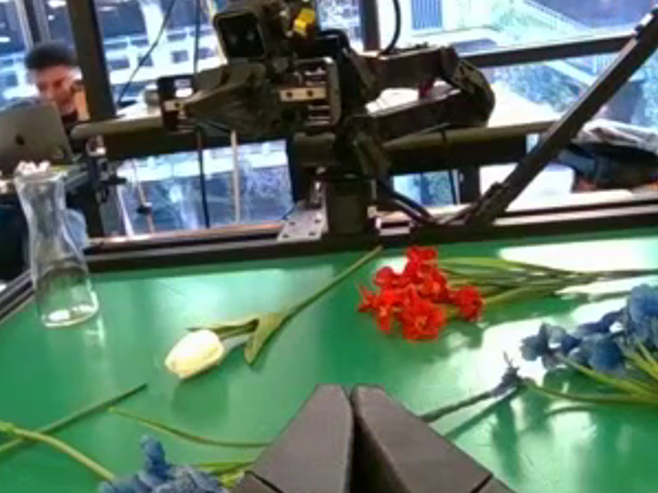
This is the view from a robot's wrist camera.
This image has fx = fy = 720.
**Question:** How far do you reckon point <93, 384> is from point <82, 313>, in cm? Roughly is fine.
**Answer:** approx 15 centimeters

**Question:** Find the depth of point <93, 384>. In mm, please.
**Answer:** About 541 millimeters from the camera.

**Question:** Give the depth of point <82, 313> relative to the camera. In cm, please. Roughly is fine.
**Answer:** Depth: 68 centimeters.

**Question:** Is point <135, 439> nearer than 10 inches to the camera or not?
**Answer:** no

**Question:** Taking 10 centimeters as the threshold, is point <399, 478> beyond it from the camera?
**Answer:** no

